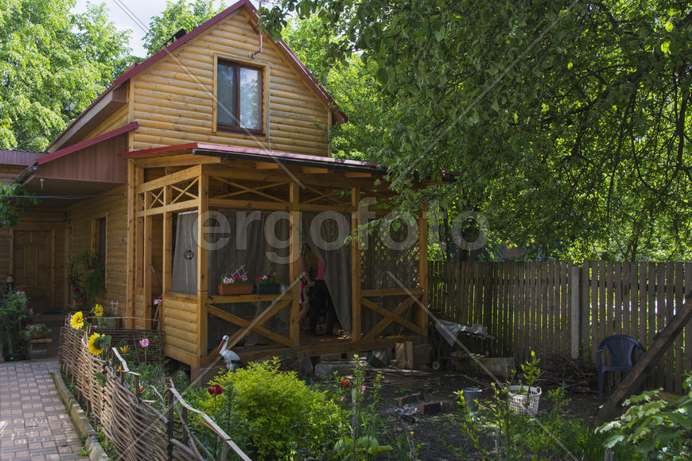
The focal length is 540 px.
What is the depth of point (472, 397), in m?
6.910
